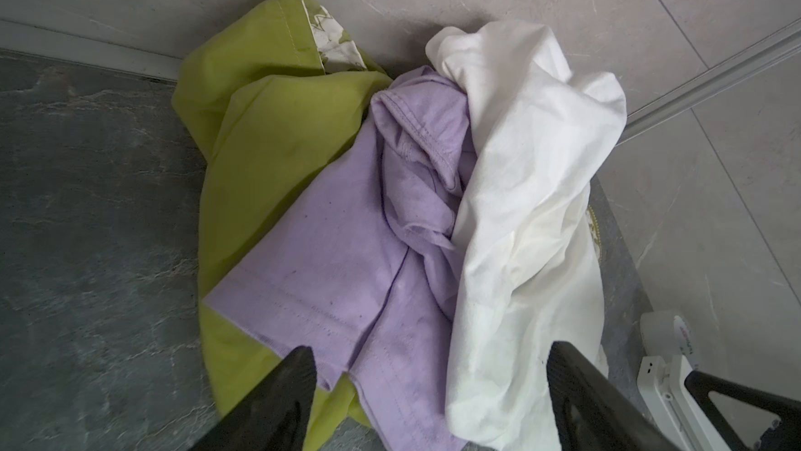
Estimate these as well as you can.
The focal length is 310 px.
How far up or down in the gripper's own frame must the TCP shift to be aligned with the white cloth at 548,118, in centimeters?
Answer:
up by 3.6 cm
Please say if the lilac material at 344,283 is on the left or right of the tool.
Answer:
left
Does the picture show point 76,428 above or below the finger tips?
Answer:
below
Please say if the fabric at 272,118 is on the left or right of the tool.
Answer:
left
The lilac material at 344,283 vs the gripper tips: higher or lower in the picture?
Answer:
higher
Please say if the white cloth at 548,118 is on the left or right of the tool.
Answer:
right
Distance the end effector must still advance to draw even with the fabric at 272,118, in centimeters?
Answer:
11.0 cm
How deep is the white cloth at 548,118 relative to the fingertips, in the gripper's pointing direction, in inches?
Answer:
5.7 in
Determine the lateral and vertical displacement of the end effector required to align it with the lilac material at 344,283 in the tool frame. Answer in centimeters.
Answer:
left by 4.9 cm; down by 3.2 cm
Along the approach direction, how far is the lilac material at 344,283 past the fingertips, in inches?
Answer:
2.8 in
